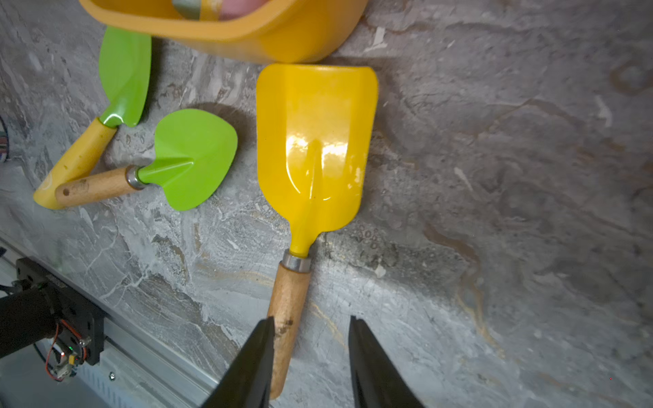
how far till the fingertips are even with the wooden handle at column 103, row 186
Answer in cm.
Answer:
about 11.9 cm
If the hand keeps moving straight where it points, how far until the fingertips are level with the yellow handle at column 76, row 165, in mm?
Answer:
about 141 mm
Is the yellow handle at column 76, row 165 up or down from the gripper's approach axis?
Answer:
up
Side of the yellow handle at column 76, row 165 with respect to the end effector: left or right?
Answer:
left
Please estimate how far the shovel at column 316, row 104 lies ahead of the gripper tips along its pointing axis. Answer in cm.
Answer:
about 7.0 cm
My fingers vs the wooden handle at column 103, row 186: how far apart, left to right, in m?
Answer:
left 0.184 m
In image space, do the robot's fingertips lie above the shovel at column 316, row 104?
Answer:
no
